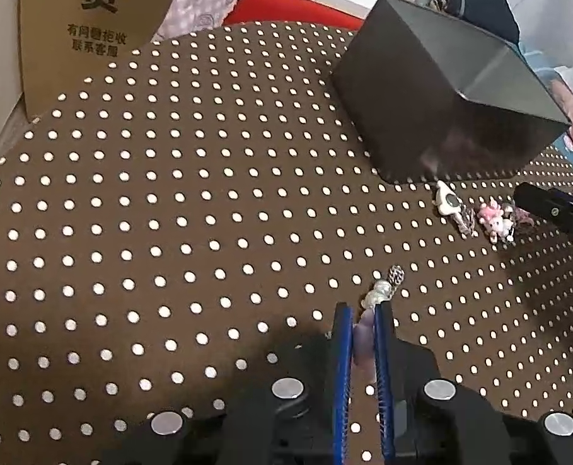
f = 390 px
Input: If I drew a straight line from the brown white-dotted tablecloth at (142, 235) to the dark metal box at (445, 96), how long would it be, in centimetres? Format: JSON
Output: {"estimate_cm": 14.7}
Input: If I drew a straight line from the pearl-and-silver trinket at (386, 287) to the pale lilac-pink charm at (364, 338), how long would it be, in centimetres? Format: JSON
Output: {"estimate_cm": 3.4}
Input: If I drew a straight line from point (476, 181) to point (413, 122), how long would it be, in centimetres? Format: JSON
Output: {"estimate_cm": 9.6}
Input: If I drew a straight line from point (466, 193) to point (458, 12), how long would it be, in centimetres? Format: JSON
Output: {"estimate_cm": 124.9}
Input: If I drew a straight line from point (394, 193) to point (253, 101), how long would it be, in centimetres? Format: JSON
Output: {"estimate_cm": 9.4}
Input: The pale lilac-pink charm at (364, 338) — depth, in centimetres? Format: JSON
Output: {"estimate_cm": 14.3}
